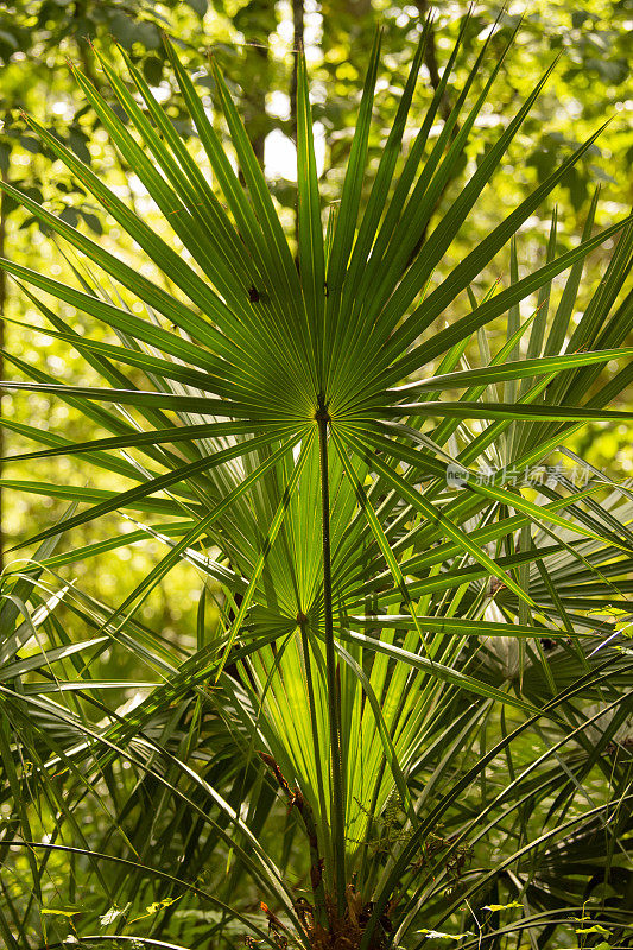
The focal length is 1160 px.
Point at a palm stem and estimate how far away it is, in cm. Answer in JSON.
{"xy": [329, 666], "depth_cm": 152.3}
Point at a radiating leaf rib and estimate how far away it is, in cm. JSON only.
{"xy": [309, 217], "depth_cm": 137.9}
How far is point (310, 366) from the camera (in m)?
1.49
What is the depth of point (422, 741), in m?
1.72
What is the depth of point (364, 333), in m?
1.45
